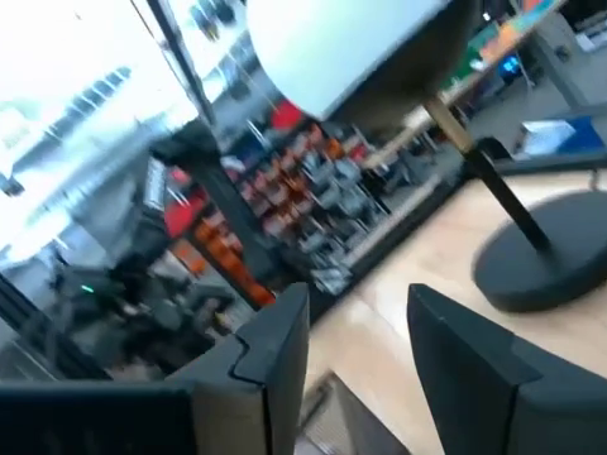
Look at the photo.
<question>Which is at a greater distance from the camera, pixel (232, 100) or pixel (82, 300)?</question>
<answer>pixel (232, 100)</answer>
<question>Which one is farther, camera-wise: pixel (347, 228) or pixel (229, 340)?</question>
<answer>pixel (347, 228)</answer>
<question>How far into the scene is pixel (94, 51), counting from the camera? Report lengths in centimeters.</question>
<answer>approx. 400 centimetres</answer>
<question>Looking at this photo, what's the depth of pixel (170, 97)? Report lengths in centimeters.</question>
<answer>approx. 440 centimetres</answer>
